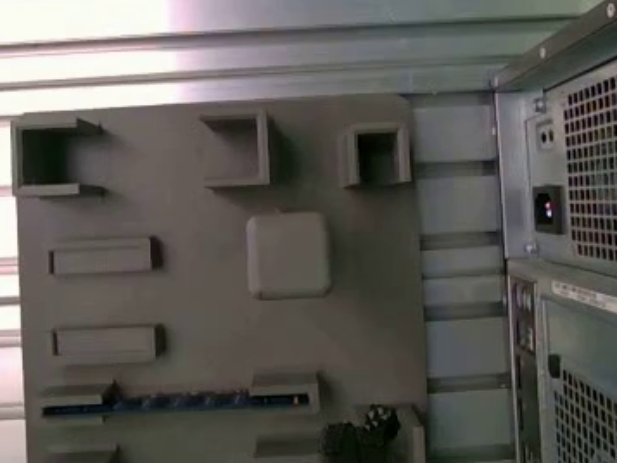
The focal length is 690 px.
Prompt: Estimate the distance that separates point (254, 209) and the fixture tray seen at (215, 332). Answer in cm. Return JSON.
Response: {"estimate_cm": 7.0}

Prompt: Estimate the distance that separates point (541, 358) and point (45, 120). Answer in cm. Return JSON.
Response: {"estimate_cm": 26.6}

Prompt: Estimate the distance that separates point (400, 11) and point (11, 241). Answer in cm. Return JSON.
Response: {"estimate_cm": 25.1}

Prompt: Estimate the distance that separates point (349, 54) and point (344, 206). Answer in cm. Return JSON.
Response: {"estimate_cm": 8.5}

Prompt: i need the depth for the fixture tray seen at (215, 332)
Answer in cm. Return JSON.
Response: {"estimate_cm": 37.5}

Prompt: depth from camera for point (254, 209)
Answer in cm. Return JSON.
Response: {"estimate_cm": 37.3}

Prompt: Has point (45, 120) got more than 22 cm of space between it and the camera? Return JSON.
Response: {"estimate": true}

